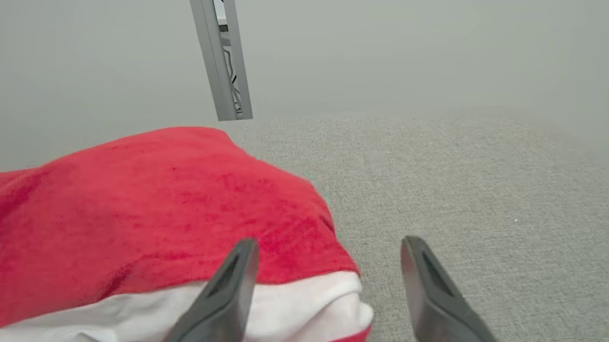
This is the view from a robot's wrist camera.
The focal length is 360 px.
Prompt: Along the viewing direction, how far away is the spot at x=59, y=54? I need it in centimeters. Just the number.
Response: 59.5

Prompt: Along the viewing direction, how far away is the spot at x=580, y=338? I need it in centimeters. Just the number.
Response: 15.0

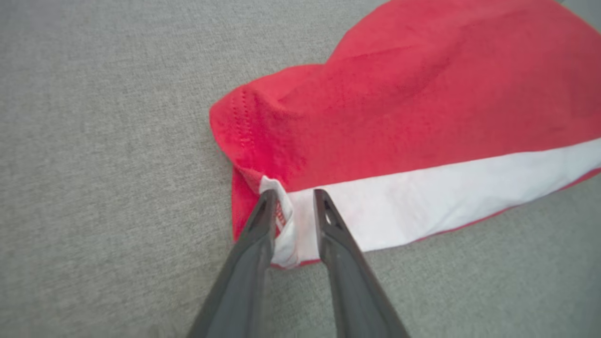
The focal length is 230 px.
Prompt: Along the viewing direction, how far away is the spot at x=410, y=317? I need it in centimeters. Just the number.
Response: 10.9

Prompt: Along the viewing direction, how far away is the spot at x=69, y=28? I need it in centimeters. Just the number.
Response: 13.6

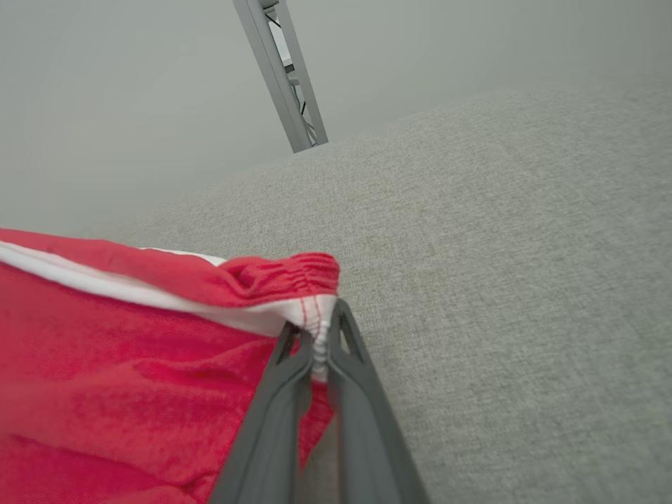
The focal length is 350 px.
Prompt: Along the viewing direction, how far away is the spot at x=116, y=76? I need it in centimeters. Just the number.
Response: 50.2

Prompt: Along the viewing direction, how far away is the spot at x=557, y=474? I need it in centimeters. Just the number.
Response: 8.7

